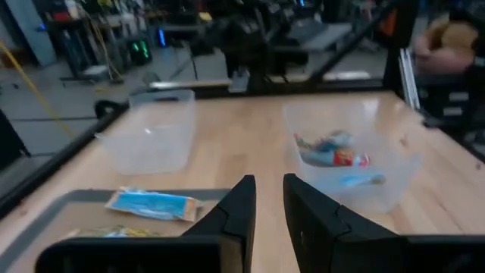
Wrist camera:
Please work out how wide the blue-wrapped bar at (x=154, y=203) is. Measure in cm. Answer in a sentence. From the image, the width of the blue-wrapped bar at (x=154, y=203) is estimated at 3.7 cm.
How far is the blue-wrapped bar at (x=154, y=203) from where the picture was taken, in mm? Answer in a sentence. Looking through the camera, the blue-wrapped bar at (x=154, y=203) is about 343 mm away.
